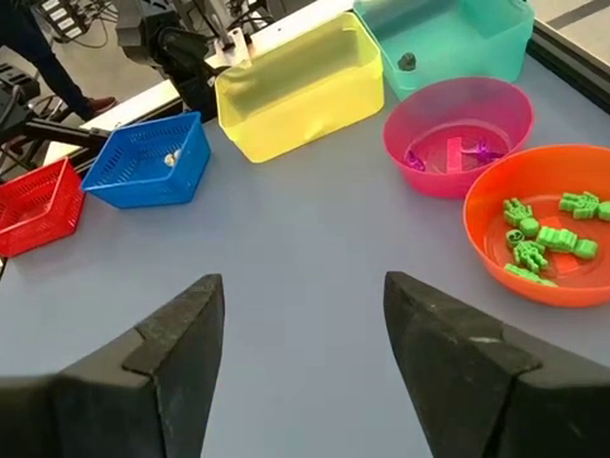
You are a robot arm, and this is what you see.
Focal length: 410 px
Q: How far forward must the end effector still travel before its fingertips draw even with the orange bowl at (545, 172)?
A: 207 mm.
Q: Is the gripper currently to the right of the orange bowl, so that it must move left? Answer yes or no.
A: No.
